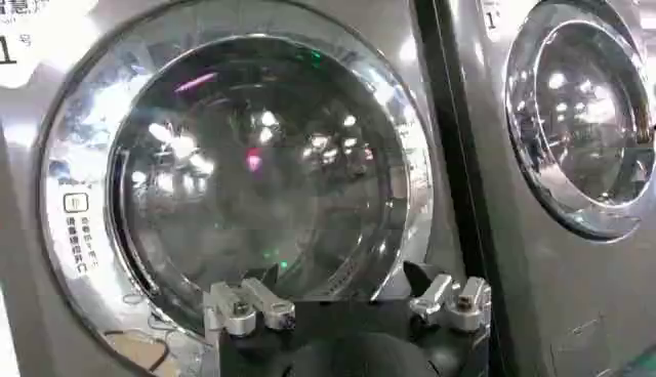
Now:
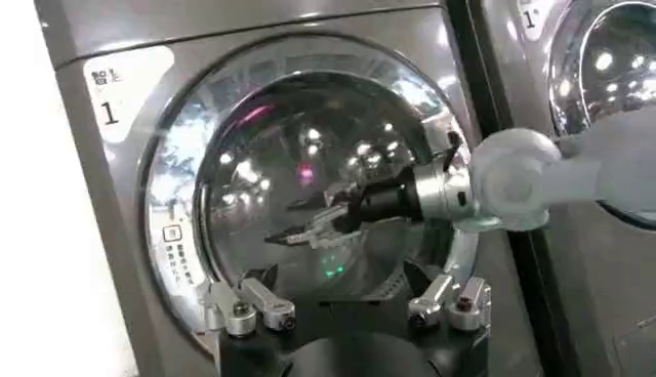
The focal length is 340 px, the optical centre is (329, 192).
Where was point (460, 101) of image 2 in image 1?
[421, 96]
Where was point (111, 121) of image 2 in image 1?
[6, 60]
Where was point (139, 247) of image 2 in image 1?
[31, 217]
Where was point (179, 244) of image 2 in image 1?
[84, 217]
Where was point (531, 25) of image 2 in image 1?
[492, 26]
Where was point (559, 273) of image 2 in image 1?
[505, 277]
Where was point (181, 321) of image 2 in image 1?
[78, 310]
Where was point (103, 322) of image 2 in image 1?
out of view
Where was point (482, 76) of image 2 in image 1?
[444, 73]
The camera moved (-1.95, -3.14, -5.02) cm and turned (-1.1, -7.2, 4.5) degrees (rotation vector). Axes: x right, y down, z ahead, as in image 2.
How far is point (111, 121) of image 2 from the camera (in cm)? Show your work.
Same point in image 1: (6, 60)
Lens distortion: small
Without the rotation = (6, 60) rotated by (1.1, 7.2, -4.5) degrees = (69, 88)
Disparity in x = 69 - 111 = -42 px
Pixels from centre = 69 - 329 = -260 px
Depth = (focal length × move right - pixels from centre × move ahead) / disparity = (340 × (-1.95) - (-260) × (-5.02)) / (-42) = (-663 - 1305.2) / (-42) = -1968.2 / (-42) = 46.9 cm
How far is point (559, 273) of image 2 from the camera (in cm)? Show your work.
Same point in image 1: (505, 277)
Lens distortion: small
Without the rotation = (505, 277) rotated by (1.1, 7.2, -4.5) degrees = (569, 260)
Disparity in y = 260 - 273 = -13 px
Pixels from centre = 260 - 192 = 68 px
Depth = (focal length × move down - pixels from centre × move ahead) / disparity = (340 × (-3.14) - 68 × (-5.02)) / (-13) = (-1067.6 - (-341.36)) / (-13) = -726.24 / (-13) = 55.9 cm
